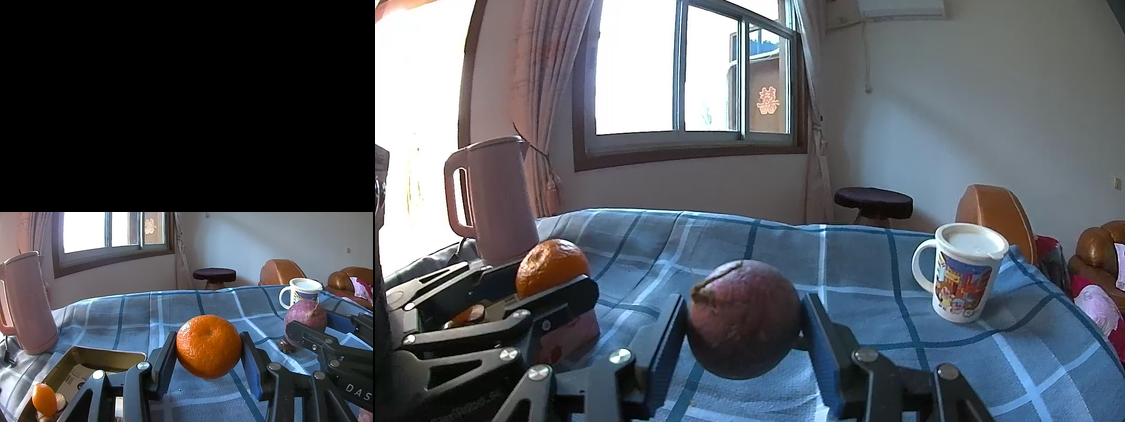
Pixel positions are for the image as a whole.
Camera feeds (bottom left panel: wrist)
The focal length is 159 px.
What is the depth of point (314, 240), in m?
2.017
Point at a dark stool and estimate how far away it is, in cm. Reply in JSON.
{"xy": [214, 276], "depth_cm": 211.6}
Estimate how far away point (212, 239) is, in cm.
251.1
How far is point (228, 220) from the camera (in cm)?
234.1
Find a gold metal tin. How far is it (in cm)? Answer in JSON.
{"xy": [103, 355], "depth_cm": 19.4}
